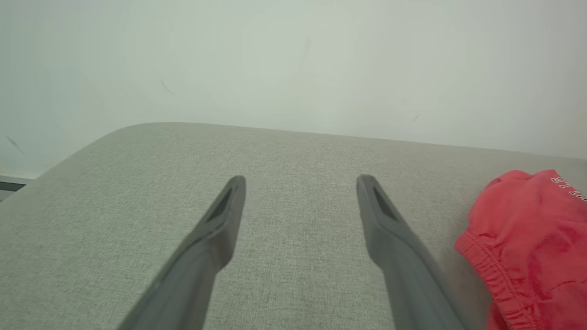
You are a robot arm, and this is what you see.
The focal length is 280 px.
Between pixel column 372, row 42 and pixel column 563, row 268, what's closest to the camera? pixel column 563, row 268
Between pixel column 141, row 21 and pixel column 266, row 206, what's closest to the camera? pixel column 266, row 206
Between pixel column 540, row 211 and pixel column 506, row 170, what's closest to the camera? pixel column 540, row 211
